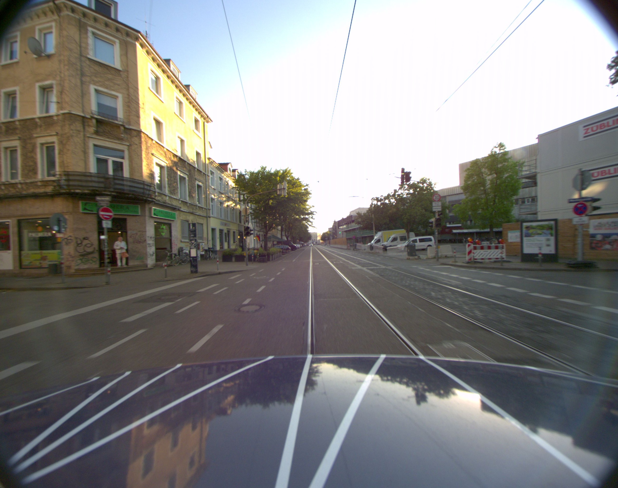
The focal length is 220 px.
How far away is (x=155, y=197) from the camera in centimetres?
1469

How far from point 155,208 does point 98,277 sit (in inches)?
205

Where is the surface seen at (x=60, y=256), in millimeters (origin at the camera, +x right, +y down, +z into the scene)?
(-13655, 526, 11851)

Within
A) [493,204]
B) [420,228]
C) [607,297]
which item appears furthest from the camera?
[420,228]

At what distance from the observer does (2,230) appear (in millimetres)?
13616

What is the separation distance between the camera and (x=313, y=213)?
5423 cm

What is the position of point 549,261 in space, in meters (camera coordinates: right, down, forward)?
(12.74, 0.82, 11.55)

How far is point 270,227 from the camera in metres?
28.9

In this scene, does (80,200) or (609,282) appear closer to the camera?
(609,282)

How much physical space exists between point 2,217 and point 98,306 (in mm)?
12754

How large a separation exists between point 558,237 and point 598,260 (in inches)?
145

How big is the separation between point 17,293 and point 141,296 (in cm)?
700

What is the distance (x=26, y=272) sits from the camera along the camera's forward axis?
12.0 m

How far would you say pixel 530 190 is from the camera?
48972 millimetres

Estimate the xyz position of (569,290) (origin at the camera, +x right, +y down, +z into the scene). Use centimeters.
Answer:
(778, 132, 653)

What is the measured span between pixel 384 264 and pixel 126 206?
16.9m

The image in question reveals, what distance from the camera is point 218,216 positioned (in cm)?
2505

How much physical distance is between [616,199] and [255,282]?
20.9 metres

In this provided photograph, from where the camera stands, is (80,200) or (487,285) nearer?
(487,285)

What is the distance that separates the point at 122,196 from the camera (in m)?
12.0

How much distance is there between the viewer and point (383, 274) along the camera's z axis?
1060 cm

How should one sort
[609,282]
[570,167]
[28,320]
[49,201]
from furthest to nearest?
1. [570,167]
2. [49,201]
3. [609,282]
4. [28,320]

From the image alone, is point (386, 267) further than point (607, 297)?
Yes
